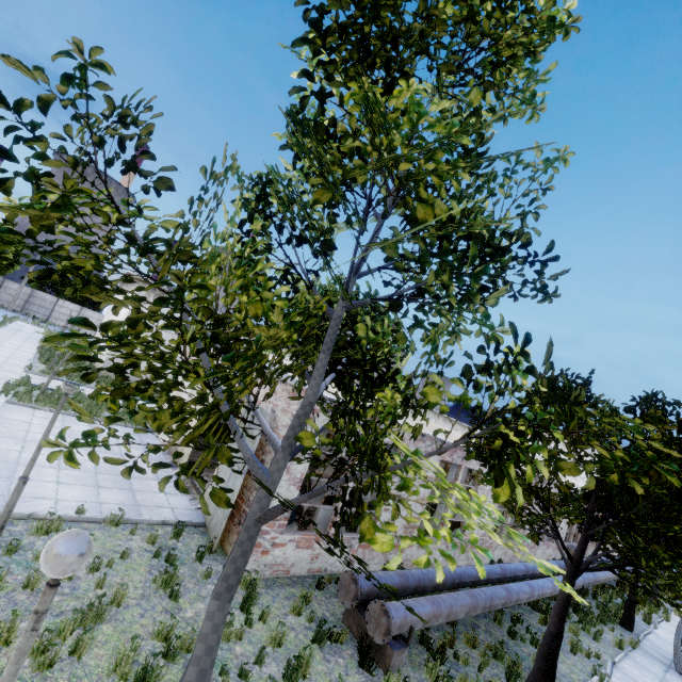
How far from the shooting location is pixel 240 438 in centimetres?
375

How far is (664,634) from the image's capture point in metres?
16.8

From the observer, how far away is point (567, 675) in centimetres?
995

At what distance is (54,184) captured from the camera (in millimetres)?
2027

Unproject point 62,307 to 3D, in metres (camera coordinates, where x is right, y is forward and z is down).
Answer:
(-39.79, 48.69, -4.79)

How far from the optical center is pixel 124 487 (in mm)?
10914

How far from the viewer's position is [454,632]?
9.12 m

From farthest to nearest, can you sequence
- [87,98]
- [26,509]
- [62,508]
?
[62,508], [26,509], [87,98]

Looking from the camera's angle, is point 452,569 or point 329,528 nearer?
point 452,569

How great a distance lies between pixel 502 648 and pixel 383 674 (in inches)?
172

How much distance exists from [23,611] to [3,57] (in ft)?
25.9

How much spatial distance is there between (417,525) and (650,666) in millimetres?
9900

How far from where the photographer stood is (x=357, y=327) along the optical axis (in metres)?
5.54

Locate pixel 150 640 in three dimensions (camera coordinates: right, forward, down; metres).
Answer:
(-3.35, 6.00, 5.28)

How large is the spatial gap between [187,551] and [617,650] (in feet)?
53.3

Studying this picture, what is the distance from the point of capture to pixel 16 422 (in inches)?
496

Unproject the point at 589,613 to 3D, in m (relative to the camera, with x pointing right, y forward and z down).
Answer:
(10.96, 15.02, 12.00)

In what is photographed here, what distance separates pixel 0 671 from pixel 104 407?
48.8 ft

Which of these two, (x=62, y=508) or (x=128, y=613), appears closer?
(x=128, y=613)

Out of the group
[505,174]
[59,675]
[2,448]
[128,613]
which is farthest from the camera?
[2,448]

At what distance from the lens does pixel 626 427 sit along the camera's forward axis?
2.88 m

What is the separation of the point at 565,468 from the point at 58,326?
6129 cm

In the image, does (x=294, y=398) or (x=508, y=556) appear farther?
(x=508, y=556)
